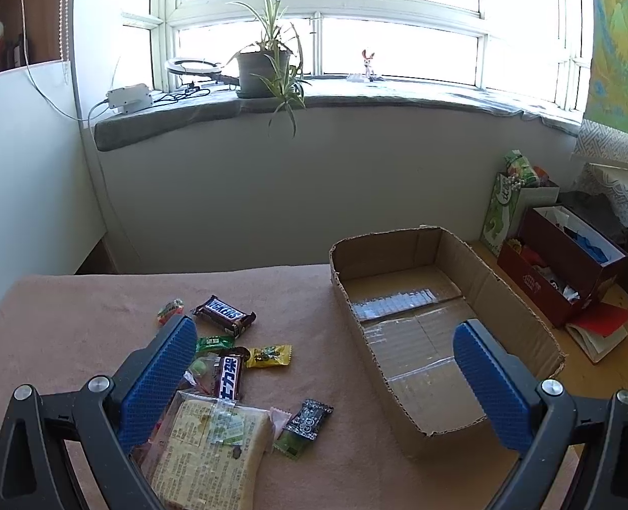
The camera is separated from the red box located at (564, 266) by 60.7 cm.
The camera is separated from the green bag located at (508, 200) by 75.5 cm.
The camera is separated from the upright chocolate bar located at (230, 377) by 27.6 cm.
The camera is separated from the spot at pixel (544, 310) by 62.7 cm.
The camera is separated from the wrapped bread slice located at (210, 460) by 19.3 cm.
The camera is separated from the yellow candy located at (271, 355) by 30.9 cm.
